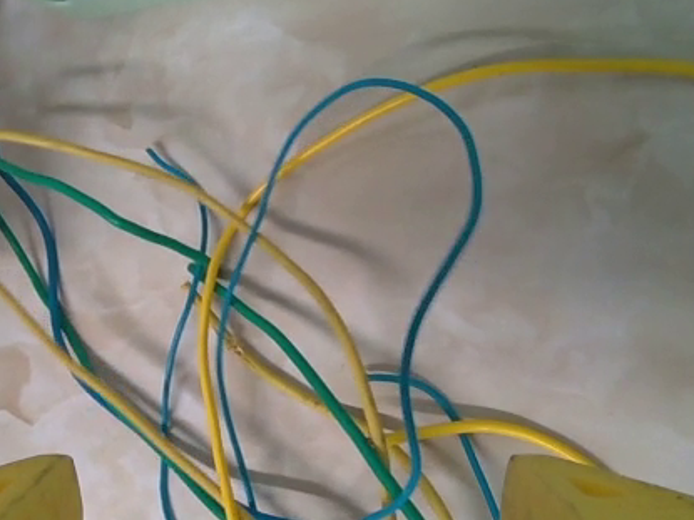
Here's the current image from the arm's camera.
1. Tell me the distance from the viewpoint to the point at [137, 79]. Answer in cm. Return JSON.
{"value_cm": 21.4}
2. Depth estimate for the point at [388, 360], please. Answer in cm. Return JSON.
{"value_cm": 17.0}
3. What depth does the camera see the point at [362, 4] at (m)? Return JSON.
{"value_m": 0.180}
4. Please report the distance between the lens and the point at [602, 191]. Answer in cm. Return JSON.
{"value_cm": 15.2}
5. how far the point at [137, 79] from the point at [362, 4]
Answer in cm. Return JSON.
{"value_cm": 8.2}
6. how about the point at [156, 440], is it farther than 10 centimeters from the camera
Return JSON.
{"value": true}
